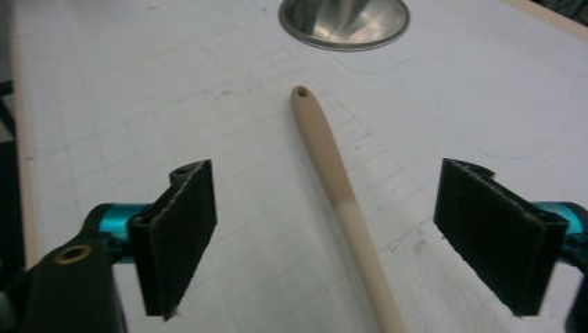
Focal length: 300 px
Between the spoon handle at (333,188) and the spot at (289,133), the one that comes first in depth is the spoon handle at (333,188).
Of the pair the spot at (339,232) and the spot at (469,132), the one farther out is the spot at (469,132).
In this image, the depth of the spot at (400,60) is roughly 29.3 cm.
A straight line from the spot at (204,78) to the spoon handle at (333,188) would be 16.8 cm long.
